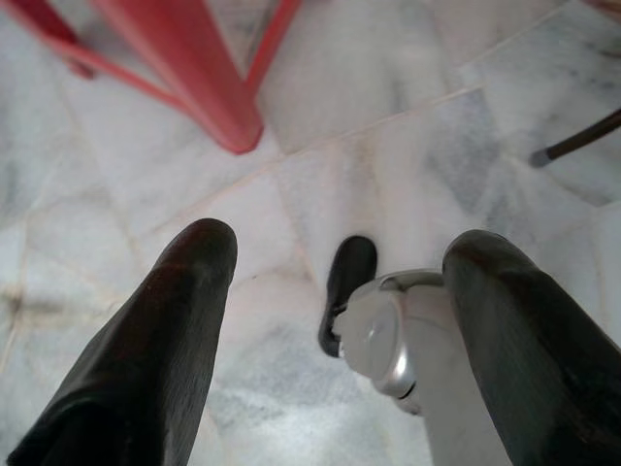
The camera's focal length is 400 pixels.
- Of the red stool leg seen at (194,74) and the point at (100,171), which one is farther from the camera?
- the point at (100,171)
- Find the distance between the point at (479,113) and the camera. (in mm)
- about 631 mm
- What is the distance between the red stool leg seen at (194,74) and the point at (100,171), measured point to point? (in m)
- about 0.340 m
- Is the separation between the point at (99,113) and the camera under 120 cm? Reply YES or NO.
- YES
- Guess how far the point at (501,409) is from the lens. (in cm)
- about 7.6 cm
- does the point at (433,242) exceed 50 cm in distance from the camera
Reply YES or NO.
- YES
